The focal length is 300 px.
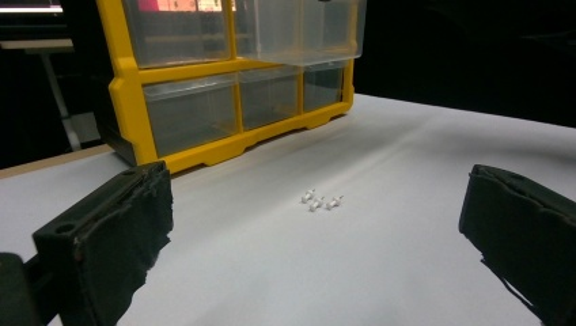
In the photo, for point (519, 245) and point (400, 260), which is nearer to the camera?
point (519, 245)

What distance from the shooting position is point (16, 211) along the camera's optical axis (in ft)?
0.914

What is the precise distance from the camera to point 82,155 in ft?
1.416

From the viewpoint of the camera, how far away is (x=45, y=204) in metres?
0.288

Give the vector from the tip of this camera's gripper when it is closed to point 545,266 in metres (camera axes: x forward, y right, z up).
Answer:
(-0.045, 0.051, -0.017)

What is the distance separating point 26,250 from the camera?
230 millimetres

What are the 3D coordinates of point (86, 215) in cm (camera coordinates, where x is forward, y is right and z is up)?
(6.1, -4.2, -1.1)

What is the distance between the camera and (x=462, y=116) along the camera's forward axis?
544mm

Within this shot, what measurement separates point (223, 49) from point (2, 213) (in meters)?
0.274

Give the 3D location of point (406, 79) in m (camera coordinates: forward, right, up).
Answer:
(0.894, 0.361, 0.255)

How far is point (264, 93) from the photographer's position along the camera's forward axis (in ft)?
1.357

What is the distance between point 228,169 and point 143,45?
158 millimetres

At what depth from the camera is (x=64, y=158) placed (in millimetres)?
430

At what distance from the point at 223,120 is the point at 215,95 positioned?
35mm

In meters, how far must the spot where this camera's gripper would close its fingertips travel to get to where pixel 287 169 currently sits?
0.245

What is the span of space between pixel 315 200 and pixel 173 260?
141mm

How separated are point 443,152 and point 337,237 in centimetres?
24.3

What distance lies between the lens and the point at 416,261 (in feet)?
0.721

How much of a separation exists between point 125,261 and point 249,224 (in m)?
0.195

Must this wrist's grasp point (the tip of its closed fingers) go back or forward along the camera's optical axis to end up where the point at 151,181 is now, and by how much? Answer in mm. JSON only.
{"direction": "back", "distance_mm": 33}

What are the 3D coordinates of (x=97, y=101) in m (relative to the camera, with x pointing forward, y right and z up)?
(0.366, -0.238, 0.078)

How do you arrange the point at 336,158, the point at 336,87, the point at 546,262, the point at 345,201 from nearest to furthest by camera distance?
the point at 546,262, the point at 345,201, the point at 336,158, the point at 336,87

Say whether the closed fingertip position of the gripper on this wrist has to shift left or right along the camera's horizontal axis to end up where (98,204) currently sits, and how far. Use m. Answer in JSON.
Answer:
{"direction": "left", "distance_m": 0.052}

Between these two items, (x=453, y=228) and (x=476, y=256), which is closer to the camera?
(x=476, y=256)

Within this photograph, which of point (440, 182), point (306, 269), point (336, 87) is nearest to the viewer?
point (306, 269)

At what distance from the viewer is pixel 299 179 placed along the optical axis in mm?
333

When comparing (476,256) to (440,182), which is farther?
(440,182)
